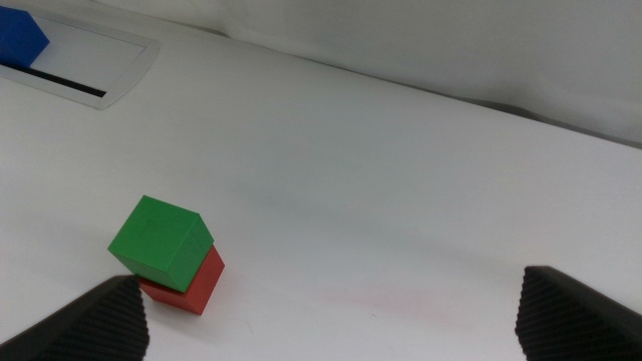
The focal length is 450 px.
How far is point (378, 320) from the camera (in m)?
0.403
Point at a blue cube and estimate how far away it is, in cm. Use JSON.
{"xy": [23, 39], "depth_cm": 57.3}
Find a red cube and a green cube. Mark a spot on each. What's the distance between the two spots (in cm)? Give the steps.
Red cube: pixel (191, 301), depth ≈ 38.2 cm
Green cube: pixel (162, 244), depth ≈ 33.2 cm
Gap in the image plane ≈ 5.5 cm
Depth gap = 38.2 - 33.2 = 5.0 cm
Straight-line distance = √(gap in the image plane² + depth gap²) = √(5.5² + 5.0²) = 7.4 cm
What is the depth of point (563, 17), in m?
0.433
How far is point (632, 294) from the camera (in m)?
0.407
